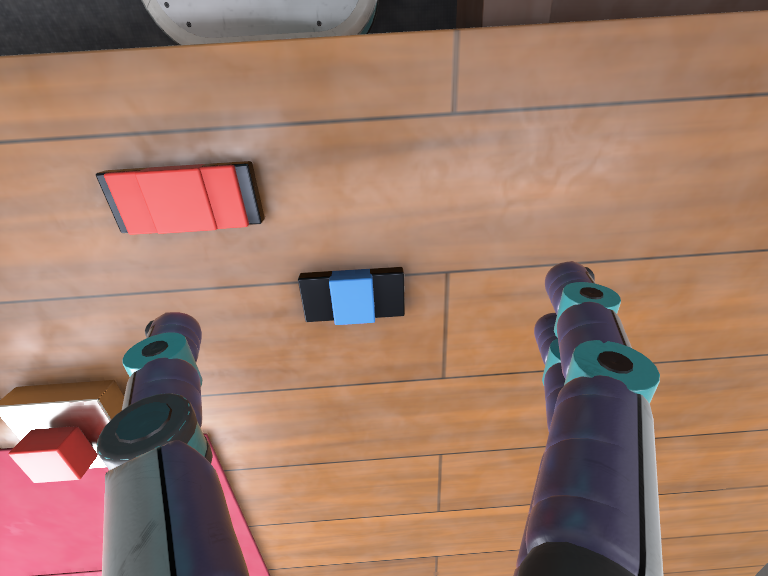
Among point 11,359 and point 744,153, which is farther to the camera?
point 11,359

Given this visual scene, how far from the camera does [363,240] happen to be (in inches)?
12.83

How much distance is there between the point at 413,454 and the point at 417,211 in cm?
33.9

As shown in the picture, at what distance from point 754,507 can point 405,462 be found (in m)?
0.610

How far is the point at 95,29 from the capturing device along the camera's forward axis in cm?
83.0

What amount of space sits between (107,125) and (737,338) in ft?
2.166

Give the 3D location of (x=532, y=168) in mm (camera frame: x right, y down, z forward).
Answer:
(127, -102, 301)

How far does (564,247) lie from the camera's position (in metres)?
0.339

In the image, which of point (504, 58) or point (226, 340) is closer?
point (504, 58)

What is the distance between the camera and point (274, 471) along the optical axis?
1.588 feet

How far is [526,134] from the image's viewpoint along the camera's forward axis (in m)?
0.288

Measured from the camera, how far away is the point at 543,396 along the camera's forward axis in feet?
1.432

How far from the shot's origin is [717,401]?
455mm

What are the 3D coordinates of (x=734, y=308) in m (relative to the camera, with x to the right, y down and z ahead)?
(0.382, 0.022, 0.384)

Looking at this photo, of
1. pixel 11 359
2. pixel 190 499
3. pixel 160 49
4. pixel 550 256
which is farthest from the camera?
pixel 11 359

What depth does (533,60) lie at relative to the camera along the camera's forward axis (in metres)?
0.263

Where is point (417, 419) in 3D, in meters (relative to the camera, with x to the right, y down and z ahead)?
(0.043, 0.167, 0.446)

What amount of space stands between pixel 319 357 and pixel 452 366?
152 mm

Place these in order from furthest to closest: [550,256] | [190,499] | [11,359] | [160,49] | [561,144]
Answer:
[11,359], [550,256], [561,144], [160,49], [190,499]

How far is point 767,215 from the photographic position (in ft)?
1.089

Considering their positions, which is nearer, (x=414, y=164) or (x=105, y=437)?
(x=105, y=437)

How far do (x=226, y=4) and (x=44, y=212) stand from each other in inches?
21.67

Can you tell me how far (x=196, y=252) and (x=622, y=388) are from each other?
0.343 m
